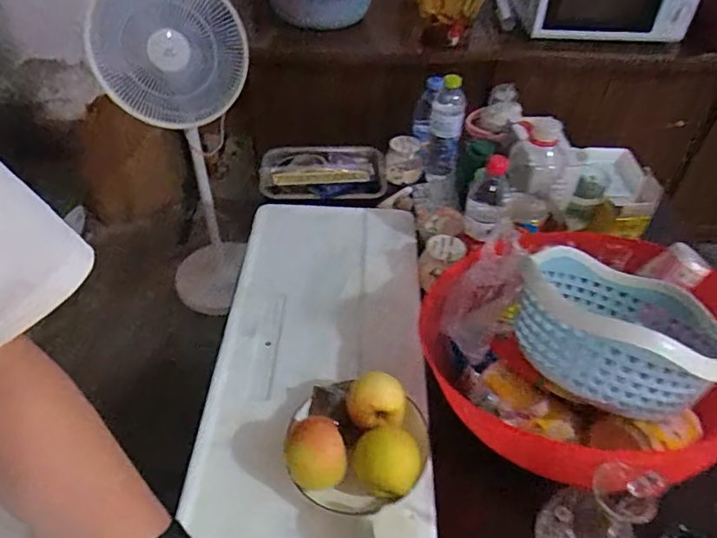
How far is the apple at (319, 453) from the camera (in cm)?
62.5
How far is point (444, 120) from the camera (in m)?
1.058
